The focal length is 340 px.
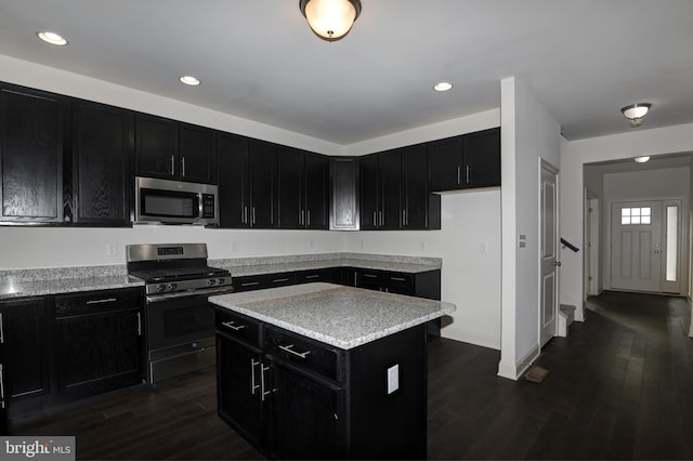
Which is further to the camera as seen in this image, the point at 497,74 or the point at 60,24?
the point at 497,74

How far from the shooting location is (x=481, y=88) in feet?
10.6

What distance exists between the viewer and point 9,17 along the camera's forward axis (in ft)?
7.14

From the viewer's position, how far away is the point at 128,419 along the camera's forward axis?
241 centimetres

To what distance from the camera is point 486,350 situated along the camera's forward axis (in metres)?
3.84

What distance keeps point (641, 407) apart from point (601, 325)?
2613mm

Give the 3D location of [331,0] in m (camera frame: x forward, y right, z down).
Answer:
(1.76, -0.08, -1.21)

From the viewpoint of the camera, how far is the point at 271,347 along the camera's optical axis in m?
1.80

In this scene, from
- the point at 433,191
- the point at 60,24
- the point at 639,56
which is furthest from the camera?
the point at 433,191

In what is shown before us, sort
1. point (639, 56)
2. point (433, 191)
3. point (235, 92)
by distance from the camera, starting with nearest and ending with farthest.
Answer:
point (639, 56)
point (235, 92)
point (433, 191)

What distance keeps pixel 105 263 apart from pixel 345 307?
2.59 m

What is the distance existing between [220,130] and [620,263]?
28.0 ft

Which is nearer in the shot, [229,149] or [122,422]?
[122,422]

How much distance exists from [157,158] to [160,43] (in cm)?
115

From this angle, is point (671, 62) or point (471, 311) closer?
point (671, 62)

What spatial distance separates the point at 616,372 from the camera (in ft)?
10.4

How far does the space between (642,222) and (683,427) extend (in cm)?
650

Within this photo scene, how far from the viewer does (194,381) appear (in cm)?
304

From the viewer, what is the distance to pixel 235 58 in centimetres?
269

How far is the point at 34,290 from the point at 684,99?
6048 mm

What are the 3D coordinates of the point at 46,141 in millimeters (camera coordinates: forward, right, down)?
(2688, -2397, -713)

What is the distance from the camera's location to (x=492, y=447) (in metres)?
2.08

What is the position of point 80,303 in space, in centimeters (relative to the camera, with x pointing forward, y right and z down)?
(260, -205, 56)
